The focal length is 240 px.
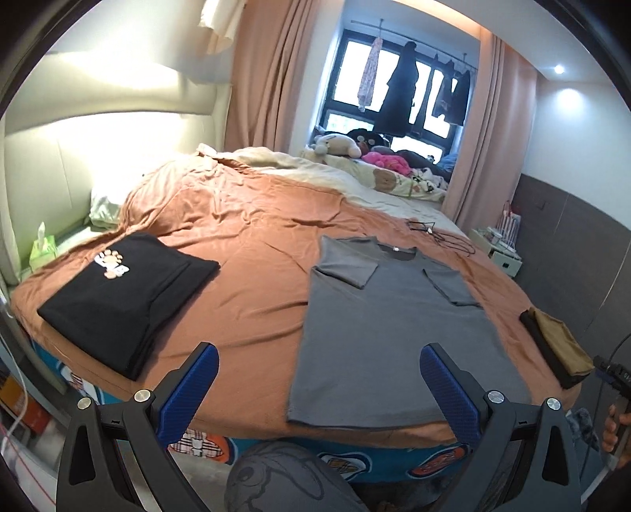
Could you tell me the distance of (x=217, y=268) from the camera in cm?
51.5

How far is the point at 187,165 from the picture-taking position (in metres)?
0.727

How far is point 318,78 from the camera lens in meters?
1.276

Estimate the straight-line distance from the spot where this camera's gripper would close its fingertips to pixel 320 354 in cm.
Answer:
26.7

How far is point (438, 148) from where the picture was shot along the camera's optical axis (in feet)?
7.635

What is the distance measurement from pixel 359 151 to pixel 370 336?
1606 mm

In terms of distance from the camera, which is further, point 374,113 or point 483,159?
point 374,113

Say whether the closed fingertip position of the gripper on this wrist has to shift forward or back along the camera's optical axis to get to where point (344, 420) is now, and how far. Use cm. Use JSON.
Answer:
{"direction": "forward", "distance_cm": 14.9}

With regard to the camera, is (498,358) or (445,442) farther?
(498,358)

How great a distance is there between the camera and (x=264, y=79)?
3.957 ft

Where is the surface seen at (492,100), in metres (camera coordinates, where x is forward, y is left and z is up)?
(1.158, -1.377, 1.349)

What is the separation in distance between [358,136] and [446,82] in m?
1.081

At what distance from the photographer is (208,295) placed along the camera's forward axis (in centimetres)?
44.5

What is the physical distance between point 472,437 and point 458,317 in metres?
0.608

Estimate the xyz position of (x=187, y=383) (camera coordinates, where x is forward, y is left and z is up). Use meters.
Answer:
(0.074, 0.049, -0.042)

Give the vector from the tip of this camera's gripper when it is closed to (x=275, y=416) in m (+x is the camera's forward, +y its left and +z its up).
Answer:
(0.144, 0.055, -0.156)

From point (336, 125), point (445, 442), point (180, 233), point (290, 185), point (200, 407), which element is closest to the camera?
point (200, 407)

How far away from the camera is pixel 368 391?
0.330 m

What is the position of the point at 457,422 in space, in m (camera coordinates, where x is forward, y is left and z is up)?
(0.064, -0.051, -0.054)

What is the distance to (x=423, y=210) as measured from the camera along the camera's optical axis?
1.572 m

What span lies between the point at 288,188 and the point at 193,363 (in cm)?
109.7

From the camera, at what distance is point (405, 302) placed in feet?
1.879

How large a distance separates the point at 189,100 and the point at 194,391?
151.3 cm

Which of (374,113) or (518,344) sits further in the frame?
(374,113)

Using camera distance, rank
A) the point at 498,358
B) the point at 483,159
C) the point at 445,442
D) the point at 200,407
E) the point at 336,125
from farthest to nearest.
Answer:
the point at 336,125 → the point at 483,159 → the point at 498,358 → the point at 445,442 → the point at 200,407

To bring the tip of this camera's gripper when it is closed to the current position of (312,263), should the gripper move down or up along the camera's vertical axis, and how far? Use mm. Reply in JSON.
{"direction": "up", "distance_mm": 57}

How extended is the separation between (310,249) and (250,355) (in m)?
0.429
